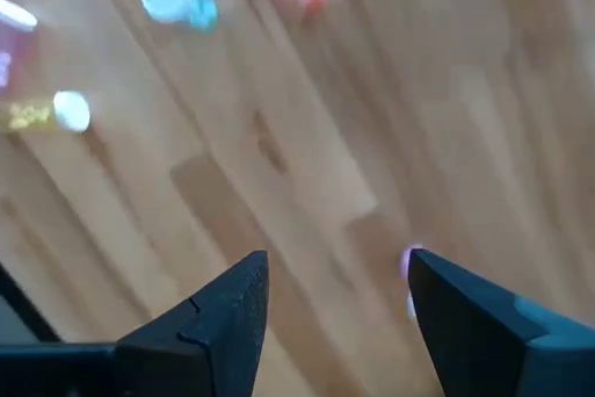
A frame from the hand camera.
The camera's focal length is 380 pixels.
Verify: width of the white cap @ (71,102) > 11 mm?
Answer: yes
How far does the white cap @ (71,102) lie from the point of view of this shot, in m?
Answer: 0.276
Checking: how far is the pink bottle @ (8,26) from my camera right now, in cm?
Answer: 26.4
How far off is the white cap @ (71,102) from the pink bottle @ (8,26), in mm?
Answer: 64
